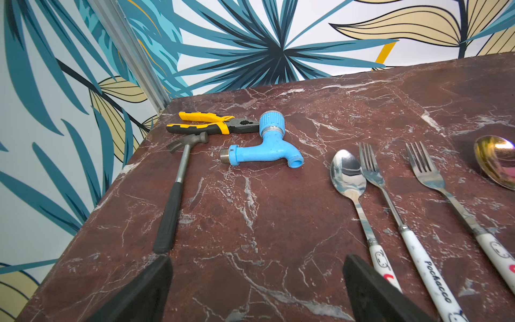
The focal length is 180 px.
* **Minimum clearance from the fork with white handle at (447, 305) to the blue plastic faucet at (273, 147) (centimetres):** 6.7
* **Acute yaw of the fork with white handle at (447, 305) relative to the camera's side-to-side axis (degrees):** 89
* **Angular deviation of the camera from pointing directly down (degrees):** 44
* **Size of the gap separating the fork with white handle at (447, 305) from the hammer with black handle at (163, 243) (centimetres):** 21.2
